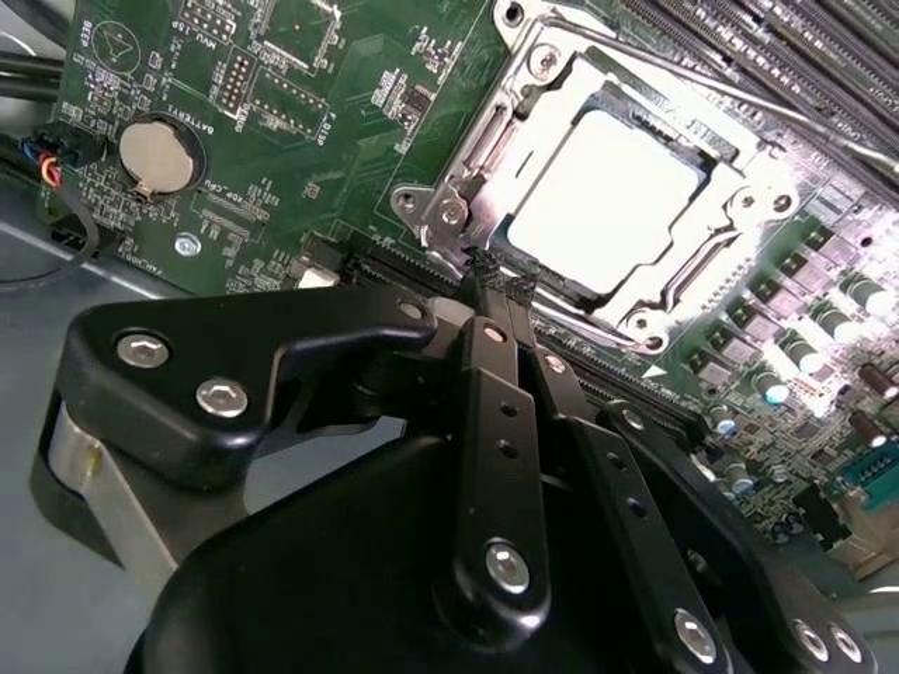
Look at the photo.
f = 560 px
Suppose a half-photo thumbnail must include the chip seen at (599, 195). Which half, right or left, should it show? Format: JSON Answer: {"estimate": "right"}
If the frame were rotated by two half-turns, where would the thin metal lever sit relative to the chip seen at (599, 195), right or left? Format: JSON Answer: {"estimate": "right"}
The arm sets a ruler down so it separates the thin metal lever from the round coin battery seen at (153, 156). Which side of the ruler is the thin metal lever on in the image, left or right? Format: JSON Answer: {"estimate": "right"}
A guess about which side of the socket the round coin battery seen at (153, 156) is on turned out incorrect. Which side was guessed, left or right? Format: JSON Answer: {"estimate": "right"}
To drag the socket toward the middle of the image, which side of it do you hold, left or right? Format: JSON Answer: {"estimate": "left"}
